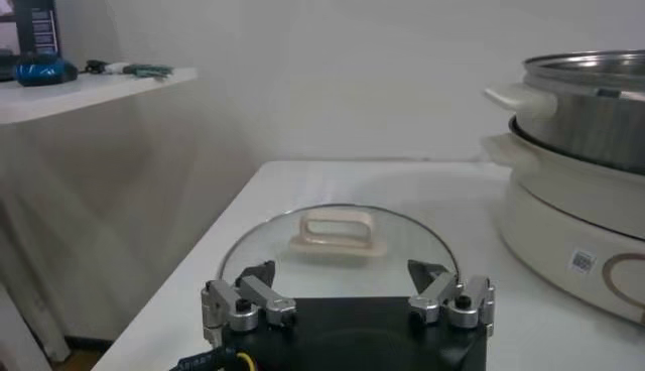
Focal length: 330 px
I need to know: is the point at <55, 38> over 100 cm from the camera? No.
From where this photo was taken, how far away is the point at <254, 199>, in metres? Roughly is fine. 0.58
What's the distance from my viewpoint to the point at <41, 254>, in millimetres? 996
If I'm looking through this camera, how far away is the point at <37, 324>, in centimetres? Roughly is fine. 107
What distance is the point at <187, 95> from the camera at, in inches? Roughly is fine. 28
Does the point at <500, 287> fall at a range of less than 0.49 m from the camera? Yes.
